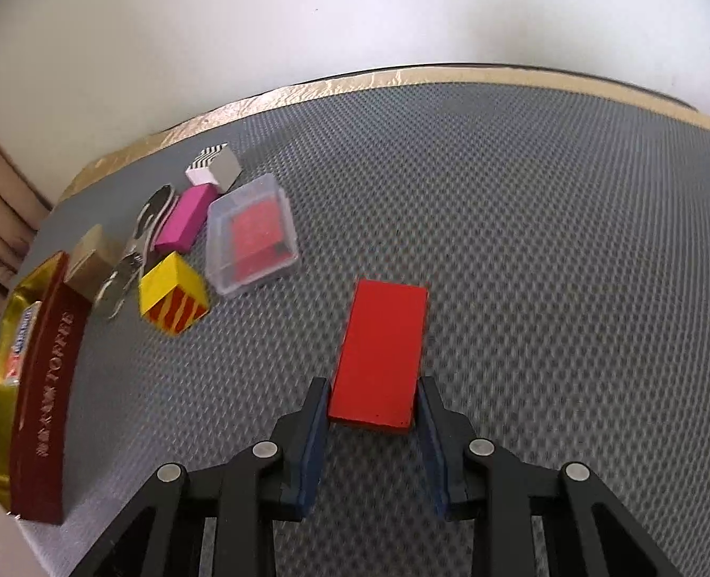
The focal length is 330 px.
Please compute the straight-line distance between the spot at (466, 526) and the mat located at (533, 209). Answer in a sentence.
My estimate is 0.168 m.
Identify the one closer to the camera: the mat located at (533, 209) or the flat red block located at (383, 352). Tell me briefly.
the flat red block
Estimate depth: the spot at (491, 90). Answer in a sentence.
The spot at (491, 90) sits about 0.247 m away.
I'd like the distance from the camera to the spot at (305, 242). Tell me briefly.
Roughly 0.191 m from the viewpoint.
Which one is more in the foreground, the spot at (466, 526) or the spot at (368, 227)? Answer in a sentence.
Pretty sure it's the spot at (466, 526).
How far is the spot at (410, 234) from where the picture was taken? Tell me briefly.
Somewhere near 0.177 m.
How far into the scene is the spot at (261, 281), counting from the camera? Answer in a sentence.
It's about 0.179 m away.
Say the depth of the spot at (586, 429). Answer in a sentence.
That's 0.101 m.
